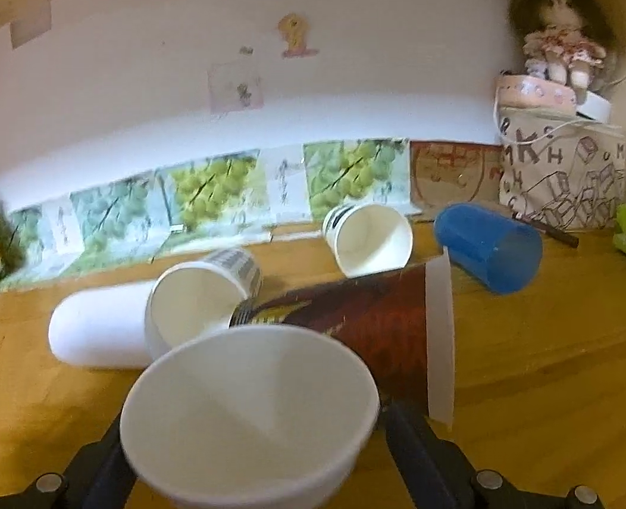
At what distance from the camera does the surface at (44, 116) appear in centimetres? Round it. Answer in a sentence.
The camera is separated from the surface at (44, 116) by 43 cm.
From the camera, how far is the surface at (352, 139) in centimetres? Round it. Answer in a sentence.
The z-distance from the camera to the surface at (352, 139) is 50 cm.
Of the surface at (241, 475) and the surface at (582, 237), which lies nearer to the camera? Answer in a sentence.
Between the surface at (582, 237) and the surface at (241, 475), the nearer to the camera turns out to be the surface at (241, 475).
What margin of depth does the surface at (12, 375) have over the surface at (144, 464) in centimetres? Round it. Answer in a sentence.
The camera's distance to the surface at (12, 375) is greater than its distance to the surface at (144, 464) by 15 cm.
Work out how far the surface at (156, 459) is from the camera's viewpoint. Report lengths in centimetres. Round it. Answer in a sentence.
The range from the camera to the surface at (156, 459) is 8 cm.
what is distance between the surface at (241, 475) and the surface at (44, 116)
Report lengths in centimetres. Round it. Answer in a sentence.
The straight-line distance between the surface at (241, 475) and the surface at (44, 116) is 59 cm.
